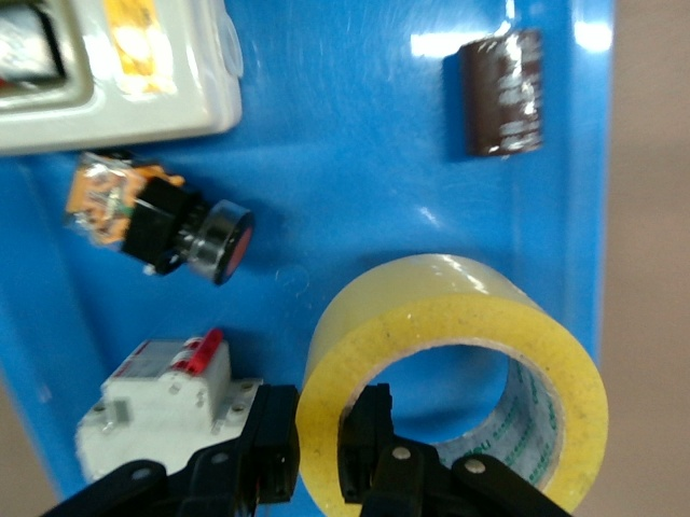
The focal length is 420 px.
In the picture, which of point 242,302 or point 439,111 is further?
point 242,302

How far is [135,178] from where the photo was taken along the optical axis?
6.34 inches

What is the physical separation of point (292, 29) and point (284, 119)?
0.035m

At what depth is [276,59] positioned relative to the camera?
170 mm

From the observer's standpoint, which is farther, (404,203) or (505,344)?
(404,203)

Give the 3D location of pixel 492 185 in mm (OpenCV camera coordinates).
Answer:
(65, -35, 187)

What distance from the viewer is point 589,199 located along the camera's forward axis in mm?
163

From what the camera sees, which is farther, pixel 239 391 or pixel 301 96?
pixel 239 391

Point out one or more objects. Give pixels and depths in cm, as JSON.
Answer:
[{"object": "dark capacitor", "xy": [499, 92], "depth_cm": 15.3}, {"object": "red push button", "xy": [205, 240], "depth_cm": 16.5}, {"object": "small white breaker", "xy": [162, 404], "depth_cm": 18.2}, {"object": "tape", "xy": [453, 355], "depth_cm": 21.7}]

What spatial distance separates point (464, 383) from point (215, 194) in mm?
159

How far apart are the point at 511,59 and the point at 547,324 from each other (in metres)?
0.095

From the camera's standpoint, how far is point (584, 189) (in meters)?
0.162

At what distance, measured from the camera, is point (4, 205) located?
17.5 cm

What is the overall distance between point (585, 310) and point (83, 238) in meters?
0.229

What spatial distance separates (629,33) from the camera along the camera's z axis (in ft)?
0.556

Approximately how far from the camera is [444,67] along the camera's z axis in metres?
0.171

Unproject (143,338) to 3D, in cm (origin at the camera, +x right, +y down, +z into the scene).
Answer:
(-10.5, 3.9, 21.3)

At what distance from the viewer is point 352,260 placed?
0.199m
